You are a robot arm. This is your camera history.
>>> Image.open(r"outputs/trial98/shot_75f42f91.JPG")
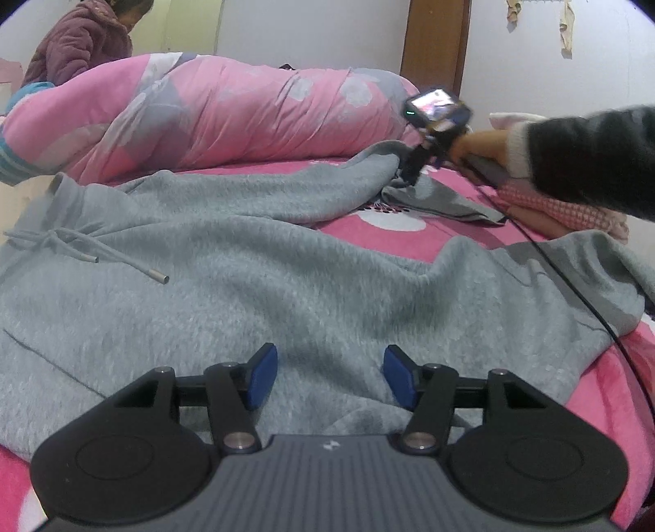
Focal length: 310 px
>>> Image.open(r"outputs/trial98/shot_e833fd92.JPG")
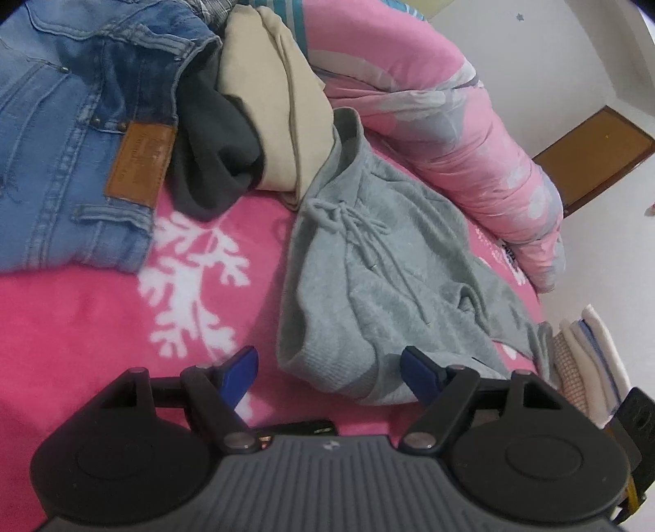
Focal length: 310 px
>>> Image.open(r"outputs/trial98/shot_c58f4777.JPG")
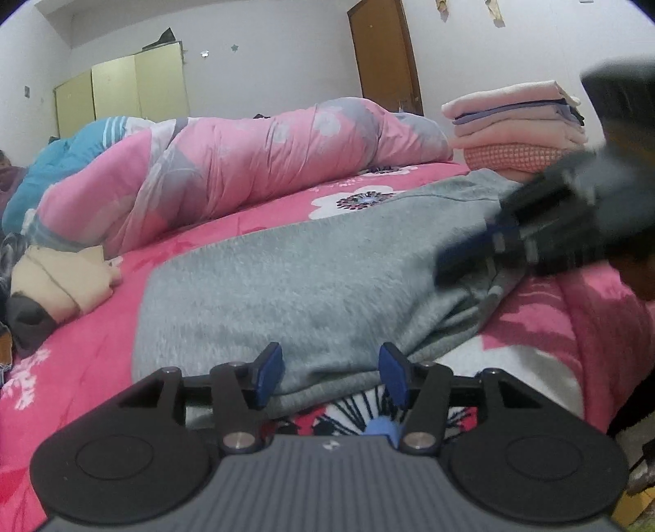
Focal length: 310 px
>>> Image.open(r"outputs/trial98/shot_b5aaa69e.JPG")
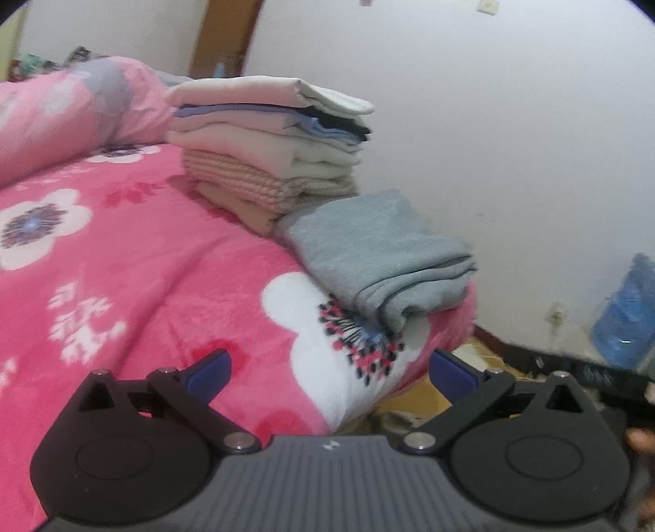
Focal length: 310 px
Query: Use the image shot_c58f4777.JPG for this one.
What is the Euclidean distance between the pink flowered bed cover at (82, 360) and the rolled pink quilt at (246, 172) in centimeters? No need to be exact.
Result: They're about 55 centimetres apart.
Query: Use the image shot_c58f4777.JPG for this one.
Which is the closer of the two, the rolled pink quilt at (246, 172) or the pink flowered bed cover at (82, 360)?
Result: It's the pink flowered bed cover.
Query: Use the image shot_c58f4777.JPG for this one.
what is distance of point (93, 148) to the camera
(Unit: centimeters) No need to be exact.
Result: Estimated at 55 centimetres.
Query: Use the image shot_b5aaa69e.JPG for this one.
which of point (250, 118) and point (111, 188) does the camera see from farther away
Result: That's point (111, 188).
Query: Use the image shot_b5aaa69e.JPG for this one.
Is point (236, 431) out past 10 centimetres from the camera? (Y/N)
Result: N
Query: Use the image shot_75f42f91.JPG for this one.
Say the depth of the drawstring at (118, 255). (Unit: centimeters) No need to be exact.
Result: I'd say 22 centimetres.
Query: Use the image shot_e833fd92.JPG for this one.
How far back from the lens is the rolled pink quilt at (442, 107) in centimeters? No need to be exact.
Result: The rolled pink quilt at (442, 107) sits about 44 centimetres away.
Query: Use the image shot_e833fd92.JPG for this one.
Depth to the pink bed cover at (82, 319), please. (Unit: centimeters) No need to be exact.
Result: That's 11 centimetres.
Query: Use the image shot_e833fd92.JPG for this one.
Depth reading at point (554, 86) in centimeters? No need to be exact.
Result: About 165 centimetres from the camera.
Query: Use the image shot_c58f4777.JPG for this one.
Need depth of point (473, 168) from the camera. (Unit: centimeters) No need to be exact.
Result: Point (473, 168) sits about 67 centimetres away.
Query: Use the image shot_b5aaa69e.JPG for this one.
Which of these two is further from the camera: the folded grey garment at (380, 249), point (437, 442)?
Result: The folded grey garment at (380, 249) sits farther back.
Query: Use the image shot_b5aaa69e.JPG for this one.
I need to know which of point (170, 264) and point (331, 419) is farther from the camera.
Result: That's point (170, 264).
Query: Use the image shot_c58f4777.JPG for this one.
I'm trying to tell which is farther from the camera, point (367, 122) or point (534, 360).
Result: Point (367, 122), it's more distant.
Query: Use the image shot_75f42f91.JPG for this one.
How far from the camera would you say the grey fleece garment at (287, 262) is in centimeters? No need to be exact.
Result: Somewhere near 21 centimetres.
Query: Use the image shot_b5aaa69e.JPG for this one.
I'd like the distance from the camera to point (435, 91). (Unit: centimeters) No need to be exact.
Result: About 102 centimetres.
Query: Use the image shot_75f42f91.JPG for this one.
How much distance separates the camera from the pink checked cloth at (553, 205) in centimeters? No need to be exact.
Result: It's roughly 45 centimetres from the lens.
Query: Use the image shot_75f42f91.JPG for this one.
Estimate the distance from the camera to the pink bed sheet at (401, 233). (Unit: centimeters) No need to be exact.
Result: Its depth is about 37 centimetres.
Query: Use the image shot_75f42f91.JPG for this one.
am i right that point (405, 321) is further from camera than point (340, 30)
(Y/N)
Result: N
